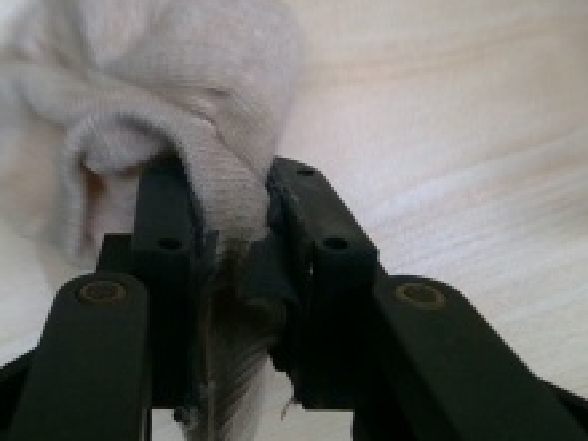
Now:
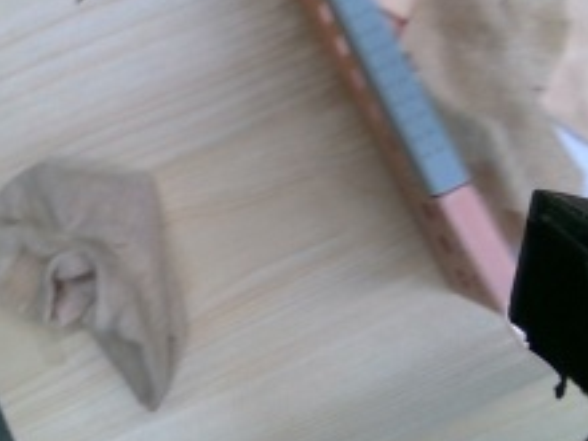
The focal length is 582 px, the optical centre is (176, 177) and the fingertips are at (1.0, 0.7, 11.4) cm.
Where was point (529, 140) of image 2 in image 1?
out of view
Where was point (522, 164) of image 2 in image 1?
out of view
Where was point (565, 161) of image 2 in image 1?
out of view
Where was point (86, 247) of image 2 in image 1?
[143, 97]
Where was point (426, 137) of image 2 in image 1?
out of view
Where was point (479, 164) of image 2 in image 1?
out of view
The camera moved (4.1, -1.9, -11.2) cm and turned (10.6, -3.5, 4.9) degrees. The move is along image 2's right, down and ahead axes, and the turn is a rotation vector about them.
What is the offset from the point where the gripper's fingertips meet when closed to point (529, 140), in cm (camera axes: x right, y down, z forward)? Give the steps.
Match in image 1: out of view, so can't triangulate
Depth by eye ≈ 21.0 cm
Right of the camera = (x - centre x) × depth / focal length = (529 - 176) × 21.0 / 582 = 12.7 cm
Down from the camera = (y - centre y) × depth / focal length = (140 - 177) × 21.0 / 582 = -1.3 cm
Offset = (right, down, depth) - fingertips = (12.7, -1.3, 21.0) - (1.0, 0.7, 11.4) = (11.7, -2.0, 9.6) cm
If I closed now, would that point be between the fingertips? no
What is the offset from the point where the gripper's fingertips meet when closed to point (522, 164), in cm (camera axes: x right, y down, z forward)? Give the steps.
Match in image 1: out of view, so can't triangulate
Depth by eye ≈ 20.8 cm
Right of the camera = (x - centre x) × depth / focal length = (522 - 176) × 20.8 / 582 = 12.4 cm
Down from the camera = (y - centre y) × depth / focal length = (164 - 177) × 20.8 / 582 = -0.5 cm
Offset = (right, down, depth) - fingertips = (12.4, -0.5, 20.8) - (1.0, 0.7, 11.4) = (11.4, -1.2, 9.4) cm
If I closed now, would that point be between the fingertips? no
